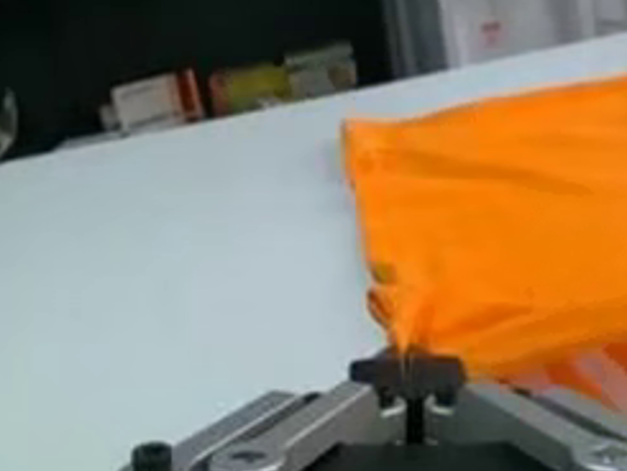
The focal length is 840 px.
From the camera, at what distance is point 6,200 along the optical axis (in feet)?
1.869

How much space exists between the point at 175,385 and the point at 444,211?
156 millimetres

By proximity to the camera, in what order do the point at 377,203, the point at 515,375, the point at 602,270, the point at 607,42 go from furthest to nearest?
the point at 607,42, the point at 377,203, the point at 602,270, the point at 515,375

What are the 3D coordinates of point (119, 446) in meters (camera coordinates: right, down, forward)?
(-0.068, 0.073, 0.306)

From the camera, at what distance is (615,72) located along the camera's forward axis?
1.786ft

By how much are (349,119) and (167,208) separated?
125 mm

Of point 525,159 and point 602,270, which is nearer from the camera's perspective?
point 602,270

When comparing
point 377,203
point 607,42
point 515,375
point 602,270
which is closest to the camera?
point 515,375

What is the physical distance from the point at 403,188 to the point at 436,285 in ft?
0.345

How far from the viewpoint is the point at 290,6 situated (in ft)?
5.990

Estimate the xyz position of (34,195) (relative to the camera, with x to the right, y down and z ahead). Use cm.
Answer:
(-18.4, -2.7, 56.8)

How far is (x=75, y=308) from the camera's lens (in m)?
0.410

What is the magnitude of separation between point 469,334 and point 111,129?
63.92 inches

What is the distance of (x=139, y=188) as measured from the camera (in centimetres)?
53.7

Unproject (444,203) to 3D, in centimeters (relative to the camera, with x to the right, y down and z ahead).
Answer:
(6.6, -1.6, 41.9)

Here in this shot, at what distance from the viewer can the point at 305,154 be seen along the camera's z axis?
1.730 feet

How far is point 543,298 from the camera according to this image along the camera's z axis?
0.320 metres

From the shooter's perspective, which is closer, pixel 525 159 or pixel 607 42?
pixel 525 159

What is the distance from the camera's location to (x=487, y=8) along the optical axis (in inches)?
60.84

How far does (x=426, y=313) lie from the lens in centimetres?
32.6

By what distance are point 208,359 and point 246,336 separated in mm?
18

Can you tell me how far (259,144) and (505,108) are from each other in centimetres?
16.5
